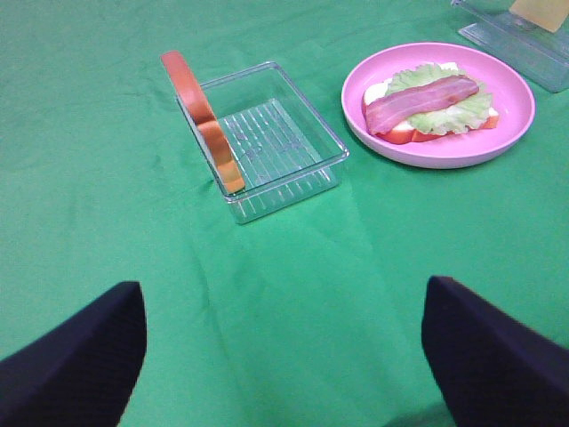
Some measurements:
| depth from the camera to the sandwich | 48 centimetres |
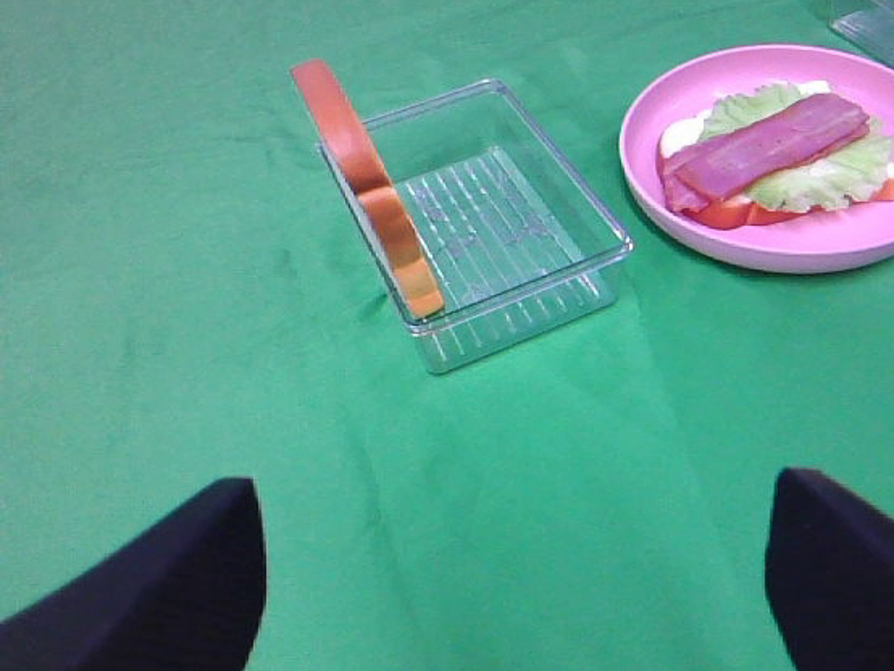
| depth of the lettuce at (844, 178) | 49 centimetres |
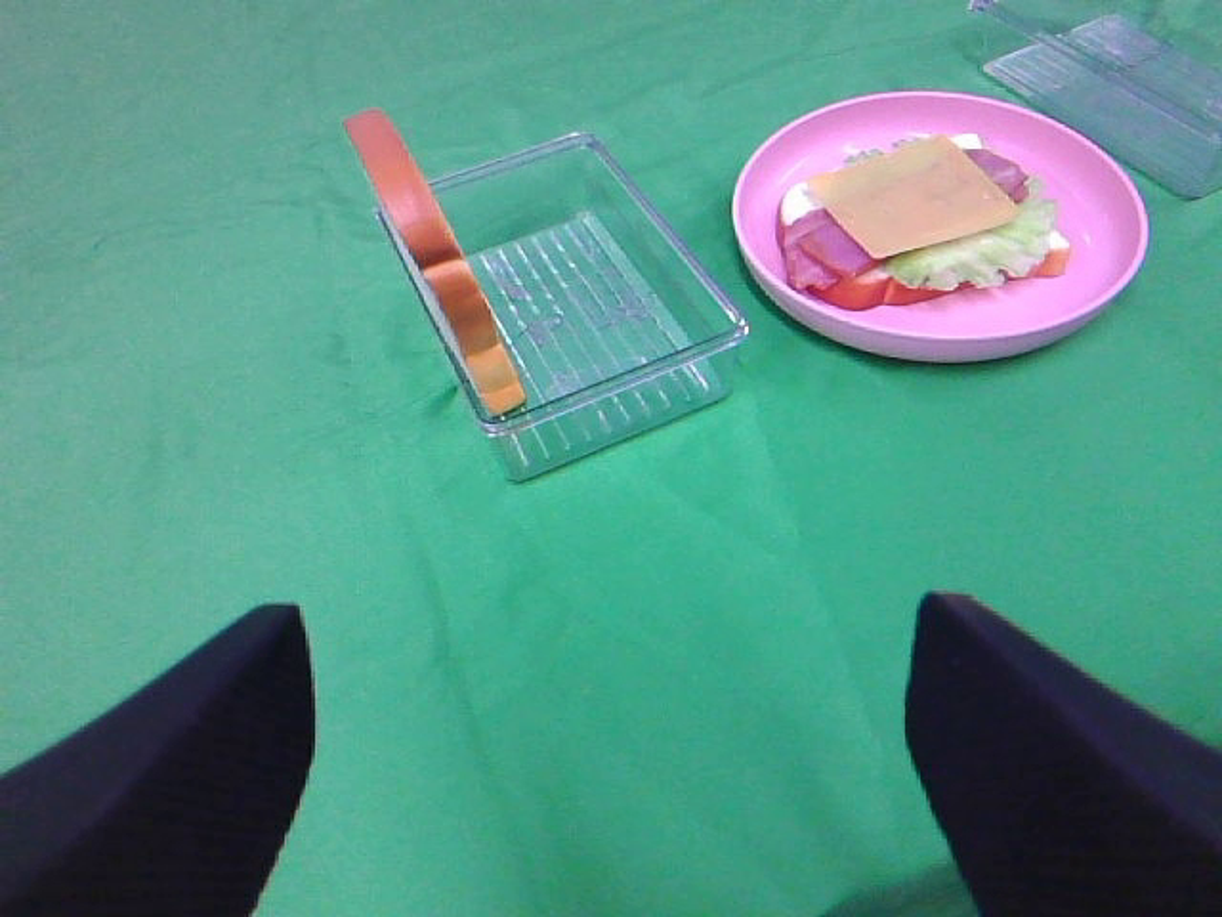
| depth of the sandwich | 49 centimetres |
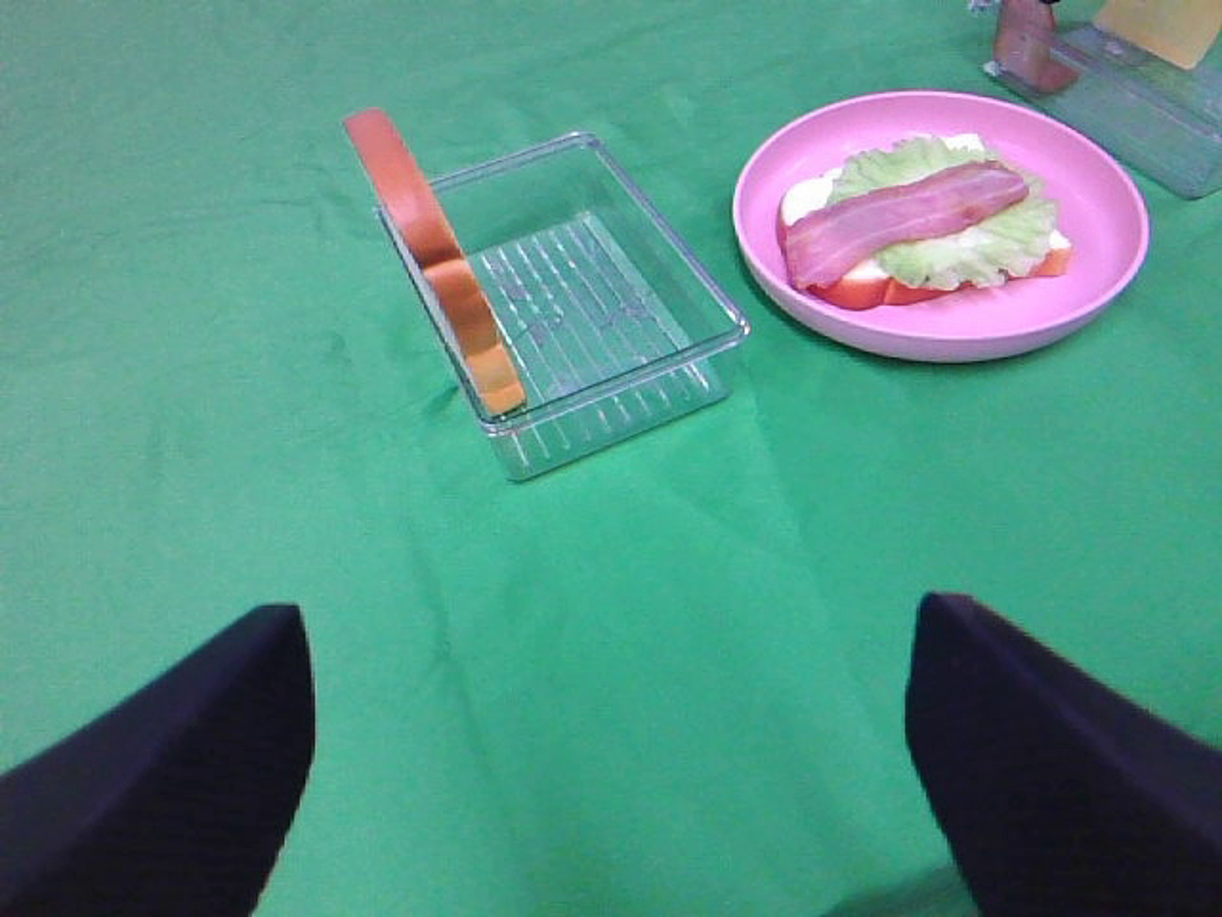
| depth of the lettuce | 49 centimetres |
